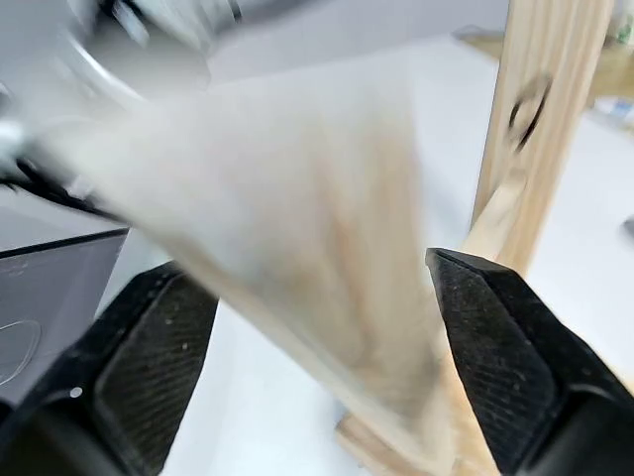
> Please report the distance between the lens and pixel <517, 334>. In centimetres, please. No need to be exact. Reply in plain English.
The z-distance from the camera to pixel <517, 334> is 6 cm.
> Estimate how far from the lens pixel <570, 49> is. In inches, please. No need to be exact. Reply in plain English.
Seen from the camera, pixel <570, 49> lies at a depth of 4 in.
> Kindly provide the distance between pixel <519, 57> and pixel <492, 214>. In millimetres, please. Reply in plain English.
In the real scene, pixel <519, 57> and pixel <492, 214> are separated by 59 mm, point to point.
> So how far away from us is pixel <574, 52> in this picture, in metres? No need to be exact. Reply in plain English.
Pixel <574, 52> has a depth from the camera of 0.10 m.
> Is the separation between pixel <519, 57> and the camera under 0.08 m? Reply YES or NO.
NO.
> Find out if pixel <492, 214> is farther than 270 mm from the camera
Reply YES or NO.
NO.
